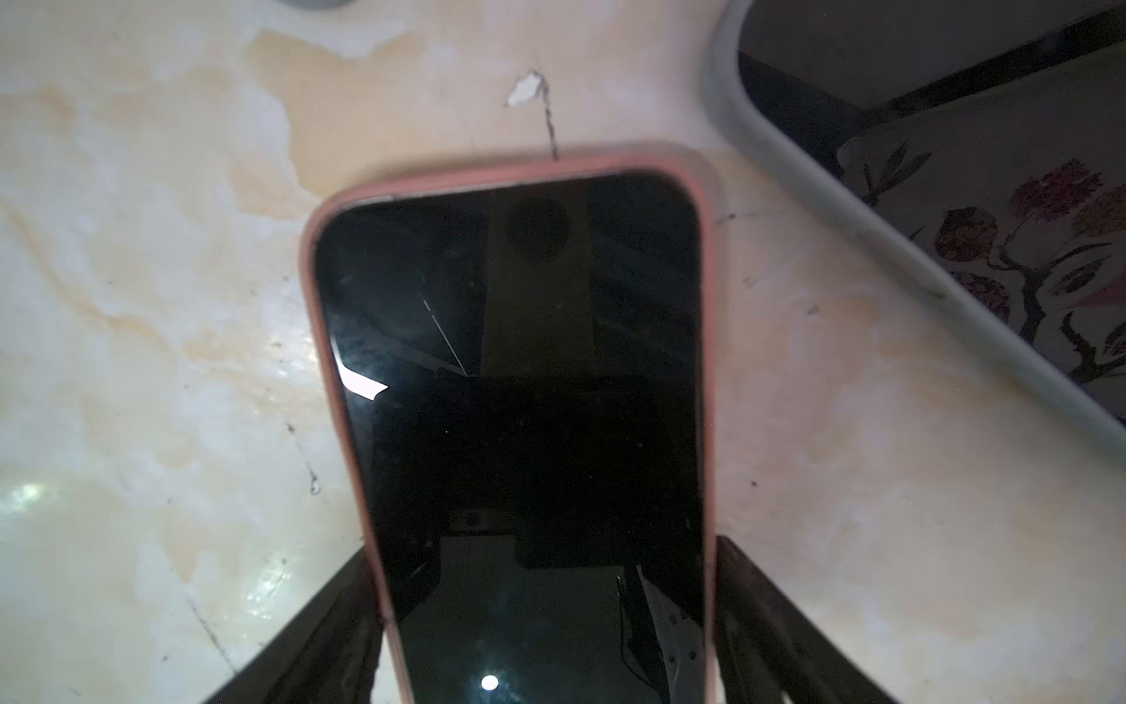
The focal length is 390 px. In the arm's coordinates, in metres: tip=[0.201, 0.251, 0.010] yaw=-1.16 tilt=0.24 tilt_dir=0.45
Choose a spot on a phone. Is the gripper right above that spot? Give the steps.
Phone: at (569, 605)
Spot straight below the gripper: (542, 559)
Gap right in the picture ≈ 0.006 m
Gap up in the picture ≈ -0.003 m
Picture right, in the arm's axes = (cos(yaw), sin(yaw)) = (cos(-1.16), sin(-1.16)) = (0.399, -0.917)
Picture up, in the arm's axes = (-sin(yaw), cos(yaw)) = (0.917, 0.399)
Move = gap right × picture right + gap up × picture up = 0.006 × (0.399, -0.917) + (-0.003) × (0.917, 0.399) = (0.000, -0.007) m
Goal = tip + move = (0.201, 0.251) + (0.000, -0.007) = (0.201, 0.244) m
Distance to move = √(0.000² + (-0.007)²) = 0.007 m
Lined up (within 0.02 m)? 0.007 < 0.02, so yes
